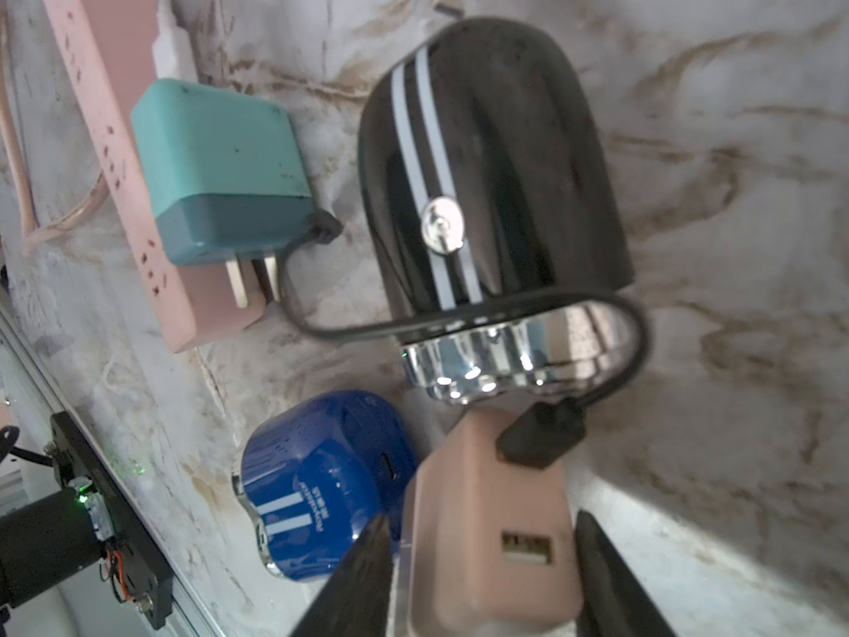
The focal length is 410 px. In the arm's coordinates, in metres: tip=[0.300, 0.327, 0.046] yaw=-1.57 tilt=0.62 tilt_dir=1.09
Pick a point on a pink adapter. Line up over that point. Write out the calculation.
Pink adapter: at (489, 547)
Where the gripper would land: (483, 535)
Gap right in the picture ~ 0.012 m
Gap up in the picture ~ 0.013 m (as if seen from straight overhead; perspective puts the point's pixel below the landing spot)
Picture right, in the arm's axes = (cos(yaw), sin(yaw)) = (cos(-1.57), sin(-1.57)) = (0.001, -1.000)
Picture up, in the arm's axes = (-sin(yaw), cos(yaw)) = (1.000, 0.001)
Move = gap right * picture right + gap up * picture up = 0.012 * (0.001, -1.000) + 0.013 * (1.000, 0.001) = (0.013, -0.012) m
Goal = tip + move = (0.300, 0.327) + (0.013, -0.012) = (0.313, 0.315) m
Length of the move = sqrt(0.013**2 + (-0.012)**2) = 0.018 m
Lined up already (within 0.02 m)? 0.018 < 0.02, so yes
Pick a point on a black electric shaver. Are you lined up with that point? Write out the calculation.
Black electric shaver: at (493, 180)
Where the gripper would land: (483, 535)
Gap right in the picture ~ 0.006 m
Gap up in the picture ~ 0.073 m
Picture right, in the arm's axes = (cos(yaw), sin(yaw)) = (cos(-1.57), sin(-1.57)) = (0.001, -1.000)
Picture up, in the arm's axes = (-sin(yaw), cos(yaw)) = (1.000, 0.001)
Move = gap right * picture right + gap up * picture up = 0.006 * (0.001, -1.000) + 0.073 * (1.000, 0.001) = (0.073, -0.006) m
Goal = tip + move = (0.300, 0.327) + (0.073, -0.006) = (0.373, 0.321) m
Length of the move = sqrt(0.073**2 + (-0.006)**2) = 0.073 m
Lined up (within 0.02 m)? 0.073 >= 0.02, so no
